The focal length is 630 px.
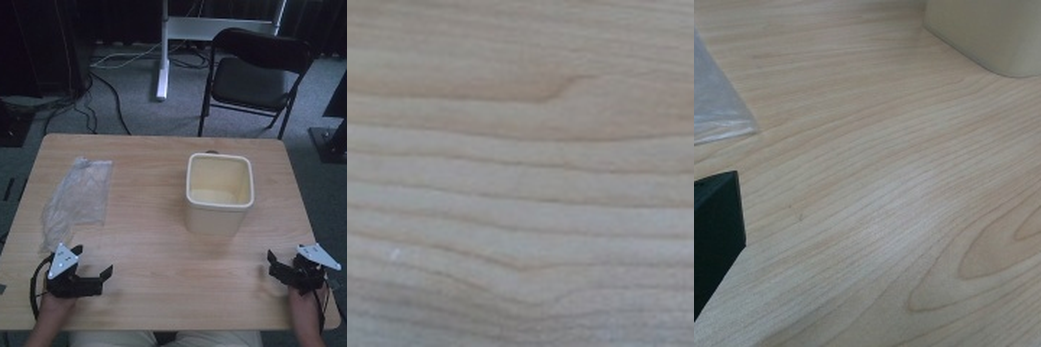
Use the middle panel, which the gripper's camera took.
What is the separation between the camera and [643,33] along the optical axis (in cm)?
19.9

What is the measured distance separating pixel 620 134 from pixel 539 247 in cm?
4.3

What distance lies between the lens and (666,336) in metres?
0.132

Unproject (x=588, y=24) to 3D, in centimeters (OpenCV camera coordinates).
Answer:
(2.0, -4.6, 19.9)

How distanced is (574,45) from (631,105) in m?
0.029

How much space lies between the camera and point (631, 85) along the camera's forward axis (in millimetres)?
182

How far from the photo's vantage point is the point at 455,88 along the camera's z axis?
174 millimetres

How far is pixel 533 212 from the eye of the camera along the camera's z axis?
0.149 m

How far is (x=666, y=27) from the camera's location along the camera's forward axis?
20.1cm

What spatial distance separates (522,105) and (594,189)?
0.107ft

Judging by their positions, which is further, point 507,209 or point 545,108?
point 545,108

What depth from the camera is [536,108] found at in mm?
172

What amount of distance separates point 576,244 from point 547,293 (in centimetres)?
1.5

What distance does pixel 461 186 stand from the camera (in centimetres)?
15.2

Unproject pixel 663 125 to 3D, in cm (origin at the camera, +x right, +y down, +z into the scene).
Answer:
(3.7, -1.3, 17.3)

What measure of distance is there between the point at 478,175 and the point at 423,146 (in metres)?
0.017

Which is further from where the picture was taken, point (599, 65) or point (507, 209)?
point (599, 65)

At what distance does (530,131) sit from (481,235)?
3.6 cm

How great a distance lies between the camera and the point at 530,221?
147 millimetres

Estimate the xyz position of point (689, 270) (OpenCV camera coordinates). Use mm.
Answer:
(36, 21, 144)
